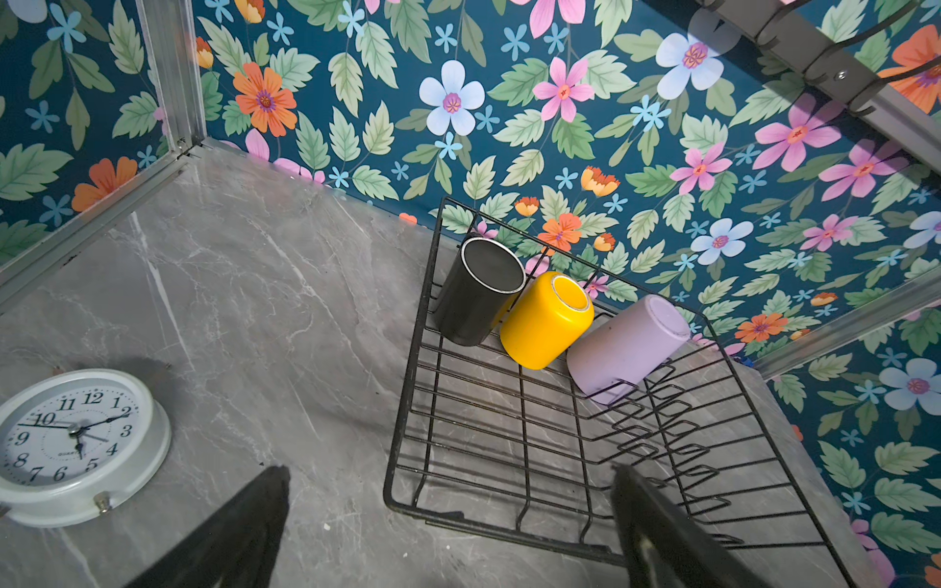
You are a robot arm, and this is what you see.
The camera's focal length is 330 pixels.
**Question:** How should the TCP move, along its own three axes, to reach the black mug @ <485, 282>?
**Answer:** Right 3.8 cm, down 5.1 cm and forward 24.6 cm.

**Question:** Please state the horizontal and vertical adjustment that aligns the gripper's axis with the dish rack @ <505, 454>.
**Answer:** Right 6.3 cm and down 22.3 cm.

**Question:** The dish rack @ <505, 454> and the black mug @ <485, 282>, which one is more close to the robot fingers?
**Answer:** The black mug.

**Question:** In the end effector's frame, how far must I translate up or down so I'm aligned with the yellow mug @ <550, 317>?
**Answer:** Down 9.4 cm.

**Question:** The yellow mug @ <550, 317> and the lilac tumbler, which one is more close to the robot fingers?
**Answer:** The yellow mug.

